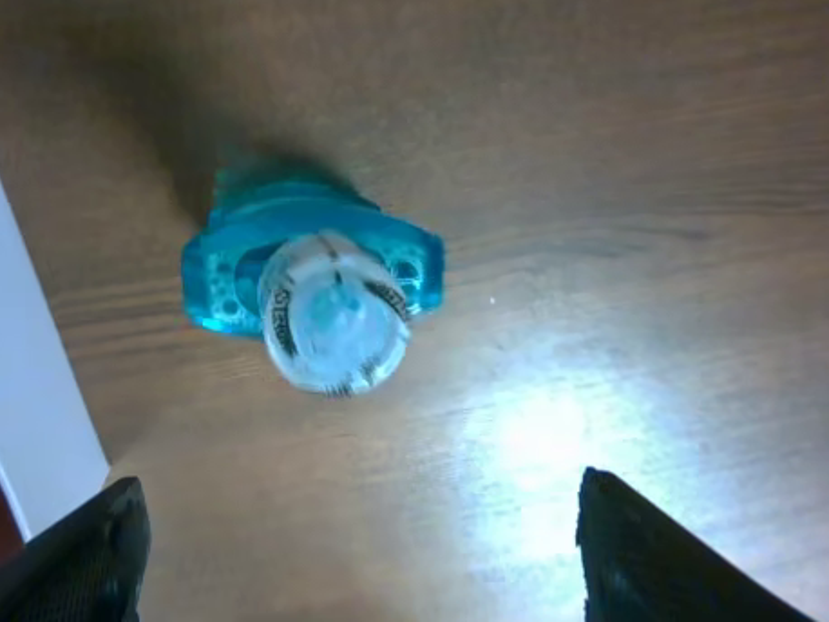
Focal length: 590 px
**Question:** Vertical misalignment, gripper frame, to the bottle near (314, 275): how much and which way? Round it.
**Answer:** 1 inch up

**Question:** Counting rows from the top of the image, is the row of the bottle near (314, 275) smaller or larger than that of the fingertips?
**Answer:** smaller

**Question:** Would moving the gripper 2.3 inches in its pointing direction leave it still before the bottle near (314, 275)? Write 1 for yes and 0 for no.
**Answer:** 0

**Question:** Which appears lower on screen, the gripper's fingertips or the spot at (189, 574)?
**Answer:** the spot at (189, 574)

